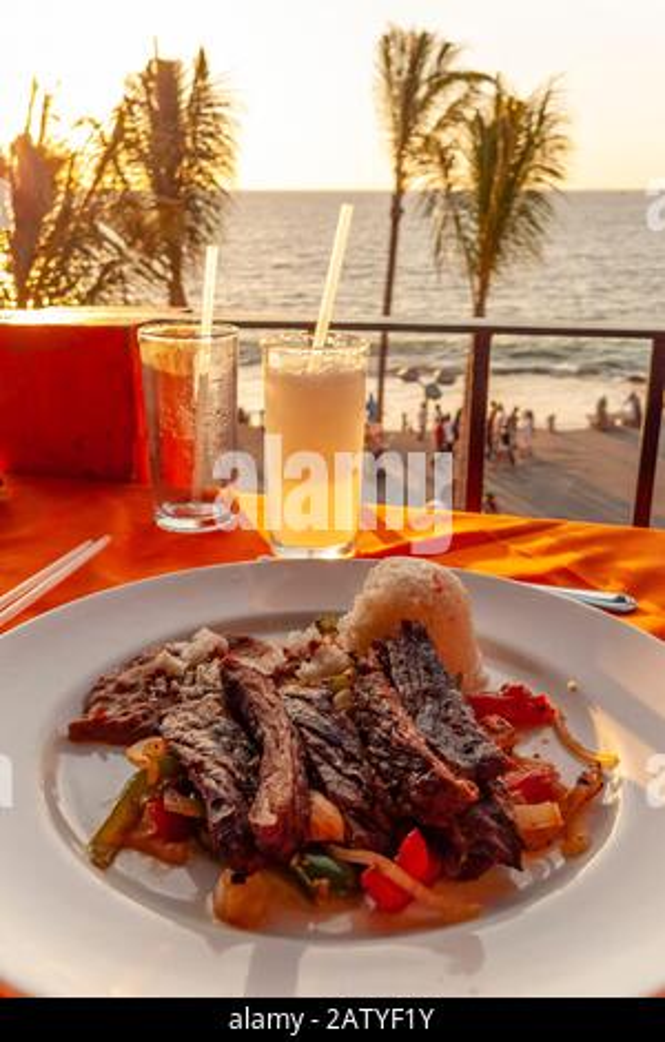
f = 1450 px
Operator: Please report the distance between the lens and the drinking straw at (205, 366). In cm, please.
Robot: 90.3
Operator: Please report the distance between the lens and the scoop of white rice at (417, 606). In cm, please.
Robot: 75.2
Operator: Please report the distance between the lens and the red bell pepper slice at (515, 706). In cm, please.
Robot: 71.0
Operator: Please report the distance between the lens and pixel (291, 384). In cm, please.
Robot: 89.6
Operator: Please report the distance between the lens and the sliced onion at (408, 883). In cm, please.
Robot: 59.0
Operator: Please report the distance between the lens and the glass of creamy drink at (313, 442). In cm, please.
Robot: 90.1
Operator: Given pixel (395, 657) and pixel (72, 457), return the one farther from the camera.
Robot: pixel (72, 457)
Operator: what depth is pixel (98, 460) at
In cm, please.
Robot: 99.7
